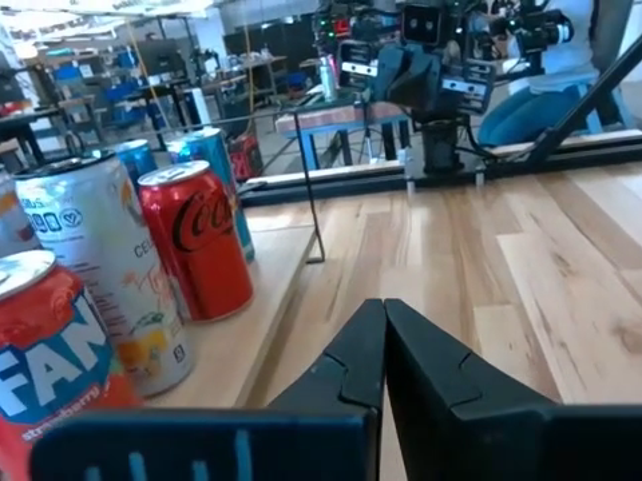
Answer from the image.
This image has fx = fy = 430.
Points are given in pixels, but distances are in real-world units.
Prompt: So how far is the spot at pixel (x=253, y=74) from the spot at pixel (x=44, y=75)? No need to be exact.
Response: 181 centimetres

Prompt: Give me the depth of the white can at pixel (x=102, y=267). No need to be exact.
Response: 25 centimetres

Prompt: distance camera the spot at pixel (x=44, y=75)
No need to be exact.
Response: 392 centimetres

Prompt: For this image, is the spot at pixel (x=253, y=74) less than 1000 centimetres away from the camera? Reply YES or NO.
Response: YES

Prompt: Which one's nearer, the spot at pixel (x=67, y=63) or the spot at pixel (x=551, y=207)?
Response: The spot at pixel (x=551, y=207)

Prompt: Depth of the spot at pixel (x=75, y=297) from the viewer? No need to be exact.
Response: 20 centimetres

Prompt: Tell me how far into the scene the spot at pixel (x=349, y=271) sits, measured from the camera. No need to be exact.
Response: 49 centimetres

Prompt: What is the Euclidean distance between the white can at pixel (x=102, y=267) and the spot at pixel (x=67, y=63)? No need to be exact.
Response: 458 centimetres

